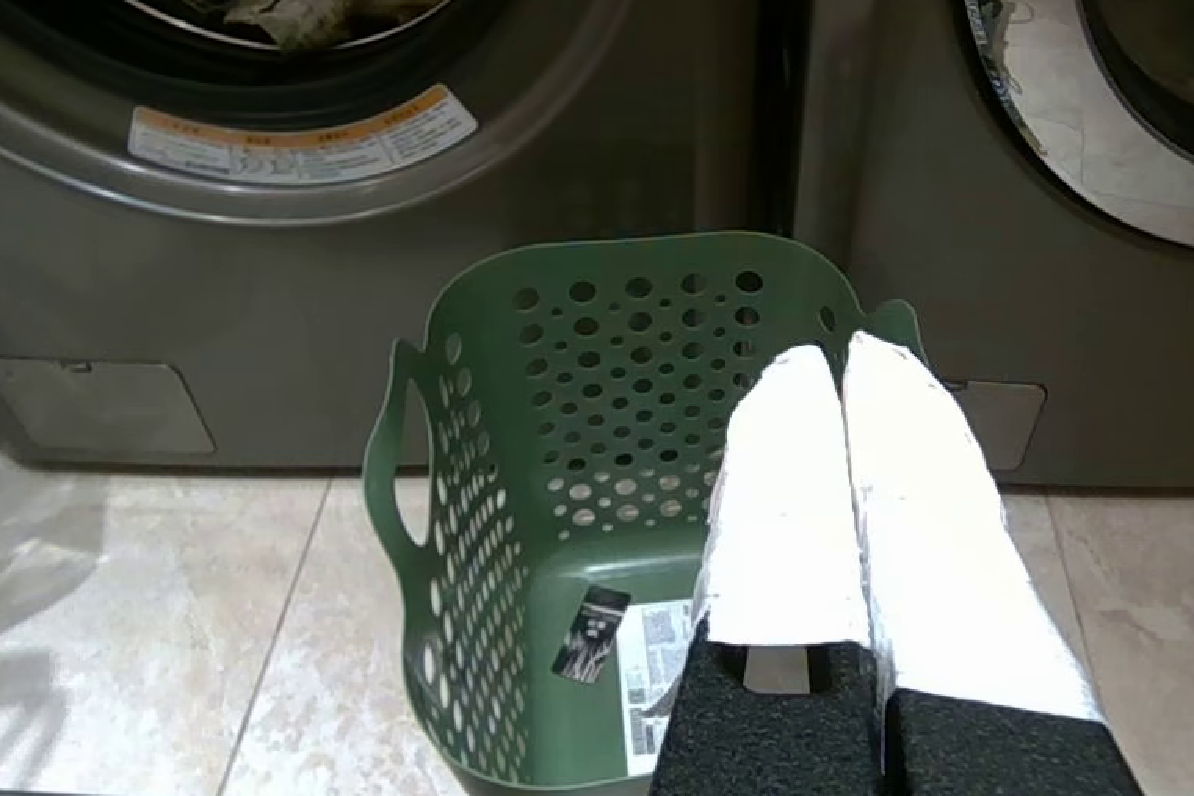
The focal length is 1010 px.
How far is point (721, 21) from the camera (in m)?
0.66
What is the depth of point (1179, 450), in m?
0.91
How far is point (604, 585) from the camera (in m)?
0.87
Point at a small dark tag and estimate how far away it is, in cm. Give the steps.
Pixel: (594, 629)
Endpoints: (572, 679), (613, 591)
Apparent span = √((613 - 572)² + (679 - 591)²) = 97 px
Real span ≈ 8.3 cm
Distance from the camera = focal length · real span / apparent span = 1010 · 8.3 / 97 = 86.4 cm
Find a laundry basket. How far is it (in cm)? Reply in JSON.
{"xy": [600, 343], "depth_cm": 74.5}
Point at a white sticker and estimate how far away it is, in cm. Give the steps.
Pixel: (350, 151)
Endpoints: (132, 153), (477, 126)
Apparent span = √((477 - 132)² + (153 - 126)²) = 346 px
Real span ≈ 23.4 cm
Distance from the camera = focal length · real span / apparent span = 1010 · 23.4 / 346 = 68.3 cm
